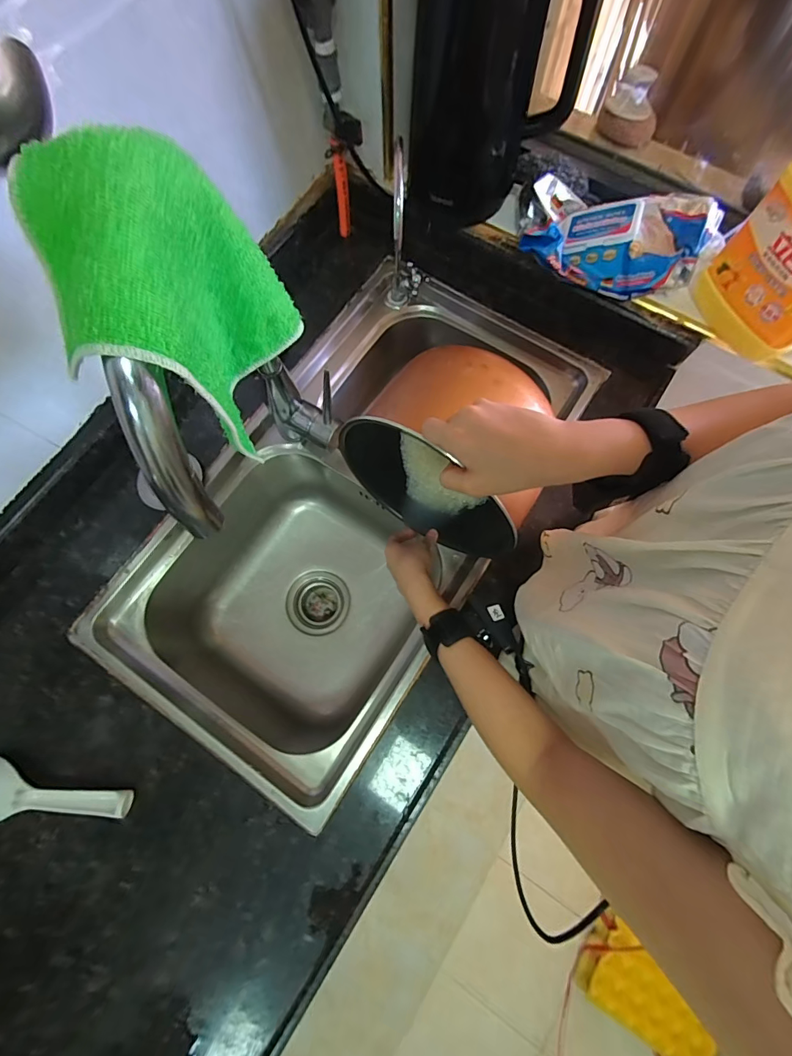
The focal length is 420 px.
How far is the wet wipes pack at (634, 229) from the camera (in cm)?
56.9
